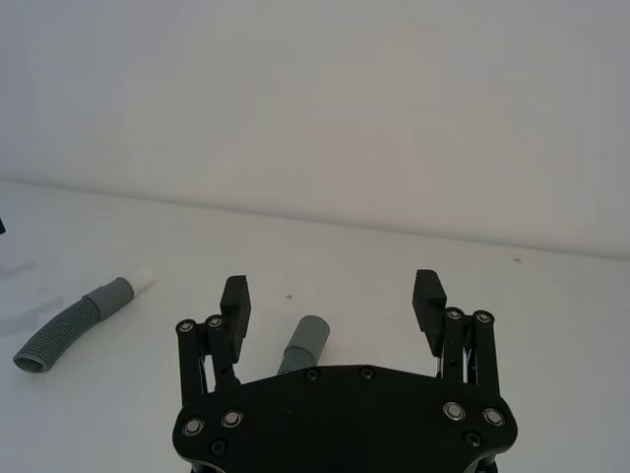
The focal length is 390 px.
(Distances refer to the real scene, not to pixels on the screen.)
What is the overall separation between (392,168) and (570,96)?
189 millimetres

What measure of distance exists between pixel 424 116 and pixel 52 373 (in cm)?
41.9

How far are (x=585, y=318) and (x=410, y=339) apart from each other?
182 millimetres

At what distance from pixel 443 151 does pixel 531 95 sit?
0.326 feet

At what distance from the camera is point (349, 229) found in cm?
51.1

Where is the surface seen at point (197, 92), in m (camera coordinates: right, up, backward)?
(-0.142, 0.172, -0.458)

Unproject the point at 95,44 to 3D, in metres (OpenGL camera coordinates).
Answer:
(-0.259, 0.224, -0.448)

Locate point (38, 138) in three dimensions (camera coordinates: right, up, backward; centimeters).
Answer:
(-39.1, 13.8, -53.8)

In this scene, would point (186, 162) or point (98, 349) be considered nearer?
point (98, 349)

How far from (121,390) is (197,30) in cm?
36.5

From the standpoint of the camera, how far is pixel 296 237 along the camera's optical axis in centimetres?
49.1

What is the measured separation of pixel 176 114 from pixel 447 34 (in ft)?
1.058

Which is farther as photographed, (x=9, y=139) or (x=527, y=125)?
(x=9, y=139)

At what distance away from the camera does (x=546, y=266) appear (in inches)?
17.79

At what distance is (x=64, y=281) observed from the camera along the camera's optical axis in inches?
15.72

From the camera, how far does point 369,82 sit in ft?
1.344

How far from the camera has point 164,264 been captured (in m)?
0.431

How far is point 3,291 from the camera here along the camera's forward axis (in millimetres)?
383

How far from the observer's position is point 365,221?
1.672ft

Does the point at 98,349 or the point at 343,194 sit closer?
the point at 98,349

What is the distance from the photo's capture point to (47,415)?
10.71 inches
